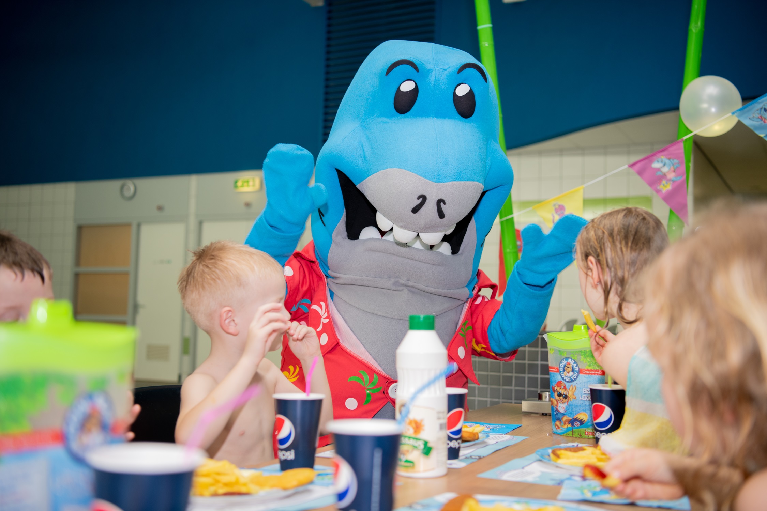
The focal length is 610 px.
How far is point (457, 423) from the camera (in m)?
0.903
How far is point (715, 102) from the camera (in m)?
2.625
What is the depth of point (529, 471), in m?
0.867
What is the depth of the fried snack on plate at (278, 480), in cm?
72.8
